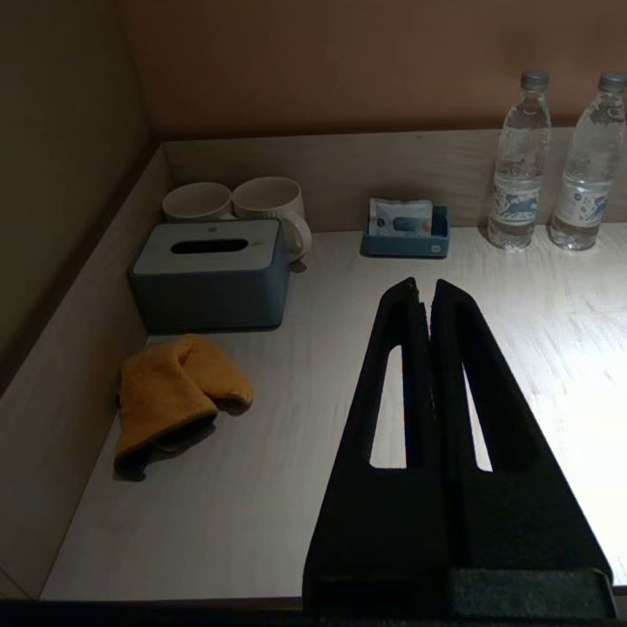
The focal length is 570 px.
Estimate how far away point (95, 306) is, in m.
0.558
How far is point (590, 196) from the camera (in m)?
0.735
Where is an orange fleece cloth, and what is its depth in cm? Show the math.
Pixel: (181, 375)
Endpoints: (121, 427), (227, 356)
Span in pixels = √((227 - 121)² + (427 - 356)²) = 128 px
Physical span ≈ 12.5 cm
Depth = focal length · physical span / span in pixels = 570 · 12.5 / 128 = 55.7 cm
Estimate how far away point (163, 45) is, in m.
0.670
